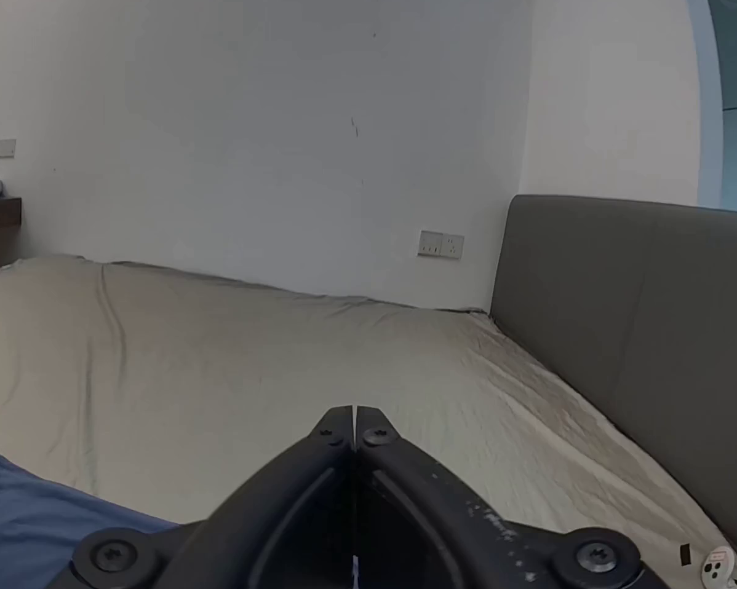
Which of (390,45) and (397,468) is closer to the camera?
(397,468)

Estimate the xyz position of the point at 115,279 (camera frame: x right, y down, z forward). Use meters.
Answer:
(-0.925, -0.033, 1.063)

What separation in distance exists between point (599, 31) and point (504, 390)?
43.57 inches

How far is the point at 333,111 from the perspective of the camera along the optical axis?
1.154 metres

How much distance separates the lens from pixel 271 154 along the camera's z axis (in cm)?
118.1

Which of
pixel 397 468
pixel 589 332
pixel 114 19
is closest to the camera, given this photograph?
pixel 397 468

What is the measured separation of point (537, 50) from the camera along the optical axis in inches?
42.43

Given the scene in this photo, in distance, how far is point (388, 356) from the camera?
0.914 metres

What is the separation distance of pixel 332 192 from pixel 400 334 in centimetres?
57.3

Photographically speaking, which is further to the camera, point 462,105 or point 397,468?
point 462,105

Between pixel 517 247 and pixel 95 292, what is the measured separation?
1.463 meters

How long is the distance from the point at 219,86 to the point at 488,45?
1088 mm

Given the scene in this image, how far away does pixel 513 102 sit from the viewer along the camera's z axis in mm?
1182

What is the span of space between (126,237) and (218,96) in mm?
691

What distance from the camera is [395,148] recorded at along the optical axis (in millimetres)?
1209

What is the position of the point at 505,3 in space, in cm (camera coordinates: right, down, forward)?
(59.8, -121.5, 105.2)

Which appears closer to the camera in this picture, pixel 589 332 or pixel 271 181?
pixel 589 332

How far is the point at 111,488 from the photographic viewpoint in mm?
338

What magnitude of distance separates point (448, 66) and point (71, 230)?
69.55 inches

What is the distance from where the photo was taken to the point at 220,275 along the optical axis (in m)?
1.294

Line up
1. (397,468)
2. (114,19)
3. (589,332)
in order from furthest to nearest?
(114,19) > (589,332) > (397,468)

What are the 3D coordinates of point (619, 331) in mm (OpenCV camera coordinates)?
(557, 96, 650)

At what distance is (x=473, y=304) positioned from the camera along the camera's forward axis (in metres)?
1.395
